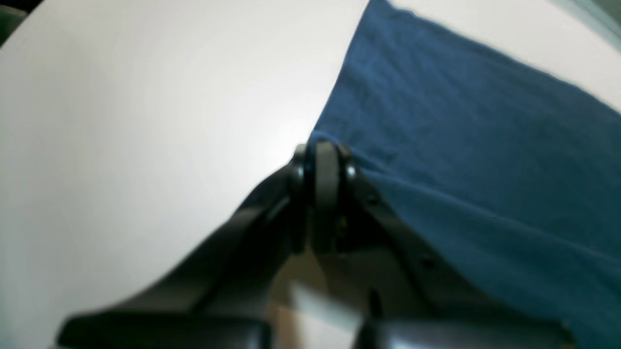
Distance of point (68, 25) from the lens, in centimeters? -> roughly 24.1cm
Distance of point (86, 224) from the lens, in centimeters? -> roughly 17.8cm
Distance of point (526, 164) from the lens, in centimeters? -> roughly 25.0cm
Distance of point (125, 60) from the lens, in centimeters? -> roughly 23.3cm
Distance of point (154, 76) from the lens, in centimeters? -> roughly 22.9cm
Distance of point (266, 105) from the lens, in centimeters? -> roughly 23.1cm
